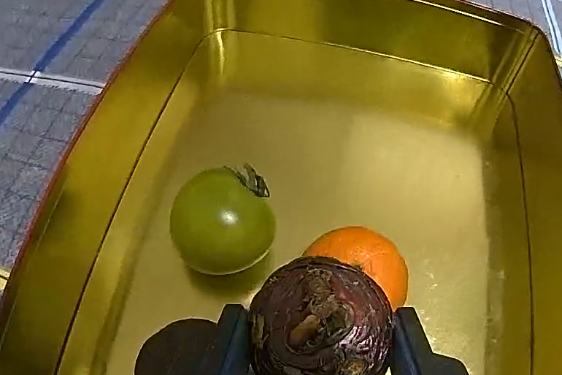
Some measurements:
Which direction, right or left, gets the tangerine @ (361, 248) over to the green tomato @ (220, 216)?
left
The tangerine won't move. To reach it, does the dark wrinkled passion fruit @ (321, 318) go up or down in the image?
up
is the green tomato @ (220, 216) too wide for a gripper opening of 20 mm?
yes
The green tomato @ (220, 216) stays where it is. Does the dark wrinkled passion fruit @ (321, 318) need to be moved left or right to reach it?
left
As seen in the frame, should the dark wrinkled passion fruit @ (321, 318) be carried up or down to reach the green tomato @ (220, 216)?
up
